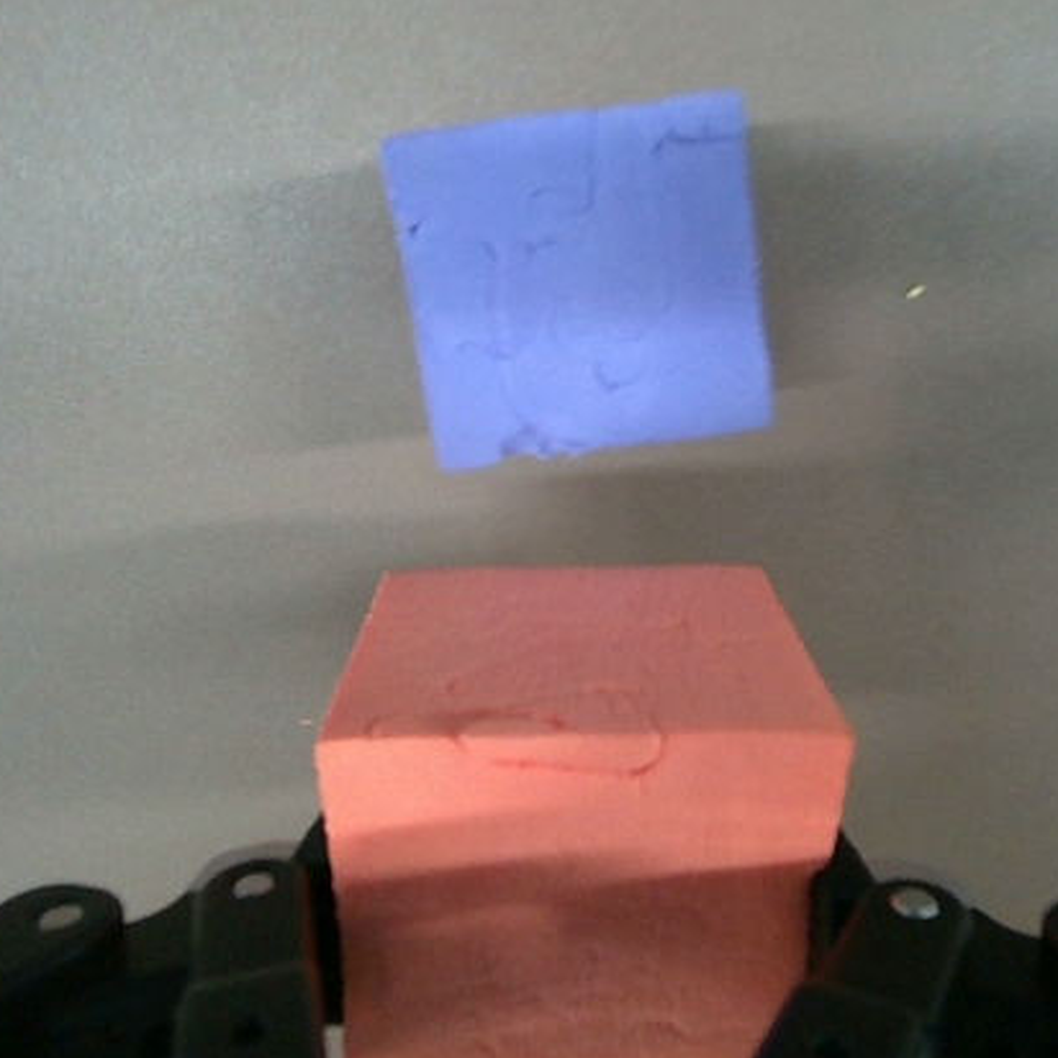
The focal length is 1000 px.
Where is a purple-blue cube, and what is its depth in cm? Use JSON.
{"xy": [579, 247], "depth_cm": 17.0}
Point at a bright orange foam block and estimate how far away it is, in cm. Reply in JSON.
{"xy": [584, 769], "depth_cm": 11.5}
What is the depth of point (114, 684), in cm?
24.1
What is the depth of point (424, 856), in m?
0.116
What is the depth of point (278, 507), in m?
0.235
